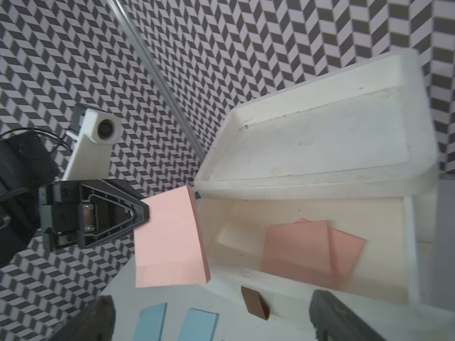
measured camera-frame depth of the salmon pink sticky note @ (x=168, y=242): 191 millimeters
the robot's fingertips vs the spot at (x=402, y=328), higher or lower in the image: higher
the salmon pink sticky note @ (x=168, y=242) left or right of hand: left
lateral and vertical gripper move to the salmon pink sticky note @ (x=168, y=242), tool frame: left 28 millimeters / down 45 millimeters
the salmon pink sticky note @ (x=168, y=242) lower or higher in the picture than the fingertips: higher
